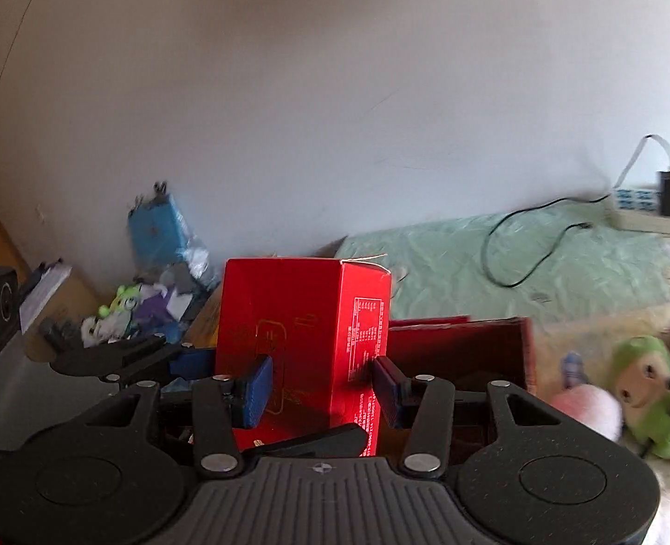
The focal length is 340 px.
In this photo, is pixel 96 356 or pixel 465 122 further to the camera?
pixel 465 122

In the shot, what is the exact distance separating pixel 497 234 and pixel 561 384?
0.348 meters

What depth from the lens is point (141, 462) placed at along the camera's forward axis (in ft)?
0.159

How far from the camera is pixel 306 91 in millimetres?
599

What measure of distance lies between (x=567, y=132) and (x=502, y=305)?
1.142 feet

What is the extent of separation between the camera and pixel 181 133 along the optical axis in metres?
0.739

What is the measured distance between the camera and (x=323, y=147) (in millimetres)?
665

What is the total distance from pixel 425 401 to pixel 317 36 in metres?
0.638

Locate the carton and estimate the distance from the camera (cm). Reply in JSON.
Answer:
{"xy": [303, 337], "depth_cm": 13.8}

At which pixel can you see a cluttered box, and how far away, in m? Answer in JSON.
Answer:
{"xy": [146, 309], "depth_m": 0.826}

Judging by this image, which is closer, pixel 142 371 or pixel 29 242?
pixel 142 371

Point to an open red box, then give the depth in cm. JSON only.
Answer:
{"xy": [461, 347], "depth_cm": 29.7}

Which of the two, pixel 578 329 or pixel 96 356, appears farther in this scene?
pixel 578 329

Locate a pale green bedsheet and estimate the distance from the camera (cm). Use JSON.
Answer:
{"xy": [443, 266], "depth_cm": 56.3}

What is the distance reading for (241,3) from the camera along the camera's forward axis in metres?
0.506

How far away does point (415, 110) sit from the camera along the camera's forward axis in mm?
561

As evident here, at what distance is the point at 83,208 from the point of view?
1.055 m

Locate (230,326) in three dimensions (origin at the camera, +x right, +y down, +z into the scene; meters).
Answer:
(-0.051, 0.026, 0.162)

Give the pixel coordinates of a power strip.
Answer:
[641,213]

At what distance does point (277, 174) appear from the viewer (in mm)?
735

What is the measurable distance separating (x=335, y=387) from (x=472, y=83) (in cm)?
56.8

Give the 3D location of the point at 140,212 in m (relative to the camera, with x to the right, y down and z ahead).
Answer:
(-0.575, -0.181, 0.904)
